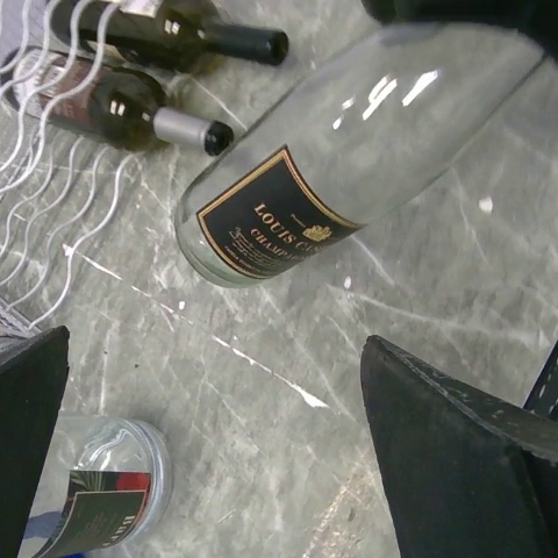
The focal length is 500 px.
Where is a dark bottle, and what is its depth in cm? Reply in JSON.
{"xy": [165, 34], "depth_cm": 44.9}
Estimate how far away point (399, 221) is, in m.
0.36
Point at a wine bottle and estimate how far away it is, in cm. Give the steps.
Position in the image: (367, 130)
Edges: (306, 78), (400, 204)
Size in the image = √((400 − 306)² + (204 − 78)²) = 157 px
Physical size ≈ 7.6 cm
Distance from the camera = focal length × physical size / size in the image = 500 × 7.6 / 157 = 24.2 cm
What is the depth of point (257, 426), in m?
0.36
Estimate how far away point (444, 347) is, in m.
0.32
